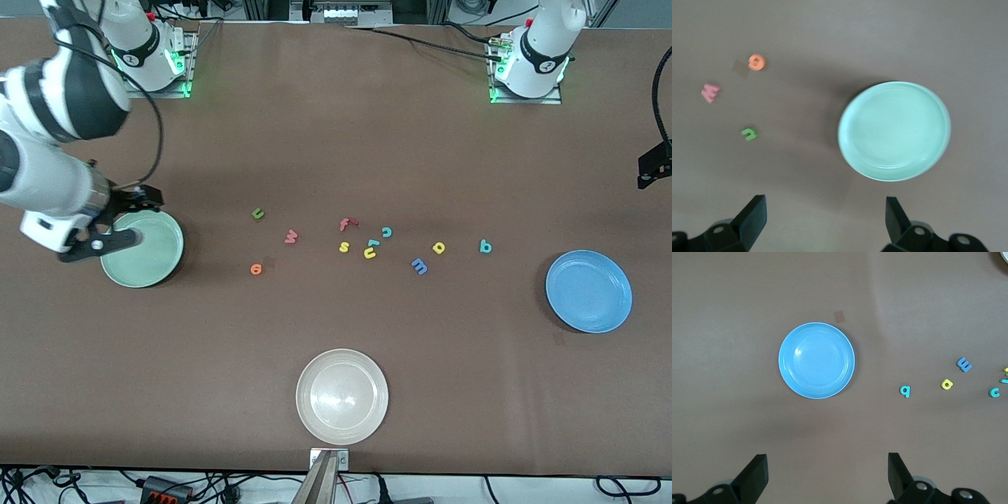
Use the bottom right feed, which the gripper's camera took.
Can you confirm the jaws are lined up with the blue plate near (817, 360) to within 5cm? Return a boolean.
false
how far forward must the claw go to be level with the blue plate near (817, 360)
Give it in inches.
The along-axis distance from the fingertips to the blue plate near (817, 360) works out to 15.3in.
